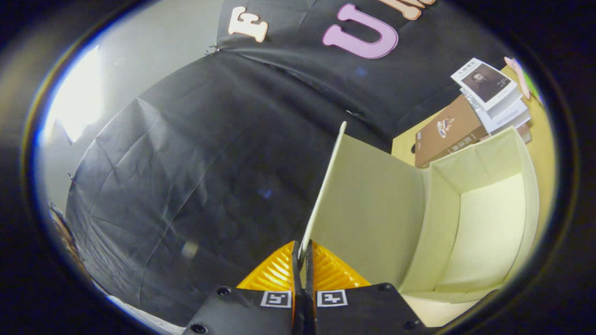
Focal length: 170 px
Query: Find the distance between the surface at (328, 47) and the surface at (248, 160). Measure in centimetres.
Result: 74.9 cm.
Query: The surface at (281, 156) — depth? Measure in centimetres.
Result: 69.7 cm.
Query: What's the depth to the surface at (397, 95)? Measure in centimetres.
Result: 72.4 cm.
